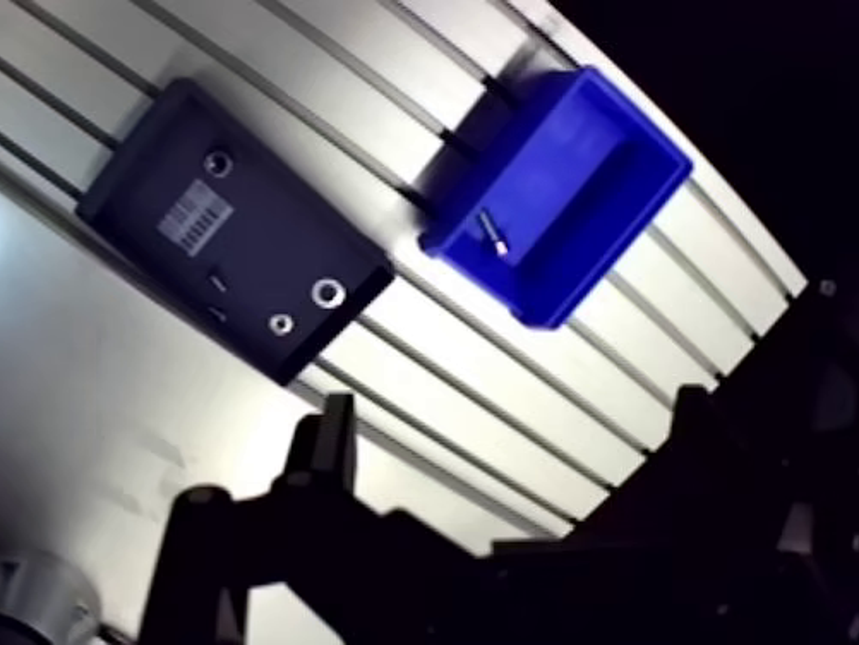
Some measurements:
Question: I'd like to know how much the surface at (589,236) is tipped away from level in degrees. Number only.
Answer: 84

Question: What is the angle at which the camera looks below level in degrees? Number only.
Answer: 66

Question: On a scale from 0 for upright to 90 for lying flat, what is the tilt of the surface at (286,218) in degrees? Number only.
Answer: 89

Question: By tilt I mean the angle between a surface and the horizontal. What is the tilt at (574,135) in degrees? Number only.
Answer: 2

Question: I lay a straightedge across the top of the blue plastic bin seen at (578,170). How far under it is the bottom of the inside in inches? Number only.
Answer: 2.8

